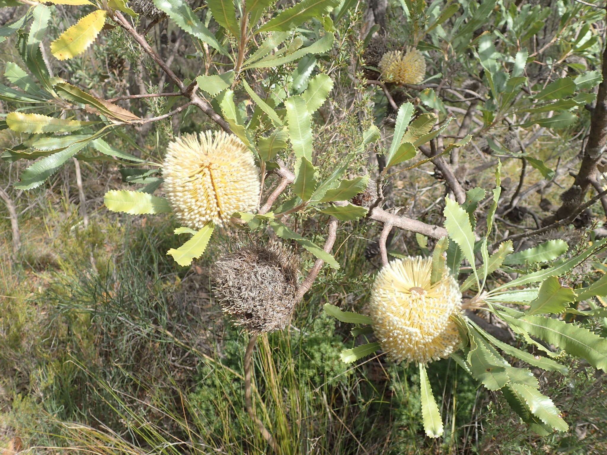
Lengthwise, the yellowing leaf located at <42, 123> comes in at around 0.088 m.
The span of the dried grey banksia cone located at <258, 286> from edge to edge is 0.087 m.
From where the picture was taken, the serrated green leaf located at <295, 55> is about 0.668 m away.
